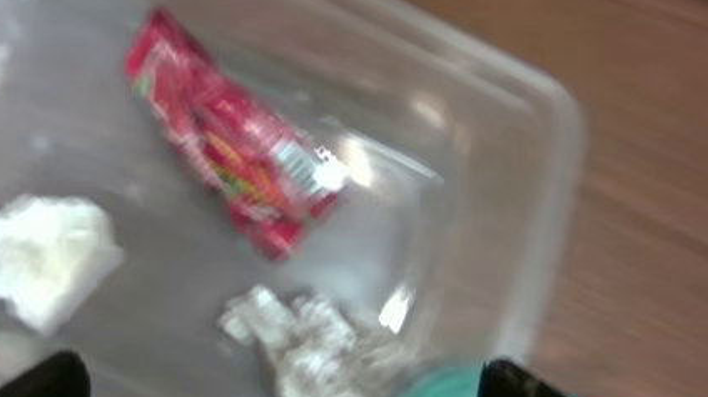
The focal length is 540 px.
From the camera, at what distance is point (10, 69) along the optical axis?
0.895 feet

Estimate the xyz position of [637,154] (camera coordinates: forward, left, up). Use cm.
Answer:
(35.1, -17.0, 2.7)

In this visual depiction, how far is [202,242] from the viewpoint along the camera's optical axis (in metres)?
0.276

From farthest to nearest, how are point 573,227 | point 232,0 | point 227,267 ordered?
point 573,227, point 227,267, point 232,0

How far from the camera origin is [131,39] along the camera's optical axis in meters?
0.291

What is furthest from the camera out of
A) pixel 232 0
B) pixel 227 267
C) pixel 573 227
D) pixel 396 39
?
pixel 573 227

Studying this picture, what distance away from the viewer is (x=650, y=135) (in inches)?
14.02

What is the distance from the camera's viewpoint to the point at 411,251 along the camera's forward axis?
300 millimetres

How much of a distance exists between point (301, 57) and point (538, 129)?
116 millimetres

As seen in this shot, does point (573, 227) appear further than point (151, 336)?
Yes

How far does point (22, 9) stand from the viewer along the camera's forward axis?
0.282 meters

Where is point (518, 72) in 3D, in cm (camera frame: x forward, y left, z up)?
(21.5, -6.2, 4.8)

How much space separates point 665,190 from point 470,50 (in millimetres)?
201

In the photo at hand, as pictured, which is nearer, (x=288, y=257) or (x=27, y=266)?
(x=27, y=266)

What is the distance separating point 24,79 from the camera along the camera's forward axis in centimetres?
27.3

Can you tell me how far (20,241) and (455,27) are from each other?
0.272 meters

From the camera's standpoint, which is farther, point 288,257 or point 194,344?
point 288,257

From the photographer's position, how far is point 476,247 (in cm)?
31.2

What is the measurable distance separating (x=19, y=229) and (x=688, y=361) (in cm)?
35.7

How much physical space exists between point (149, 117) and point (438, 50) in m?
0.160

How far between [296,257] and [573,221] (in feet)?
0.536

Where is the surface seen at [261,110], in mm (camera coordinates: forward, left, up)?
(283, 49, 46)

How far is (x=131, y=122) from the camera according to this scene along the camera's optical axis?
0.281 metres
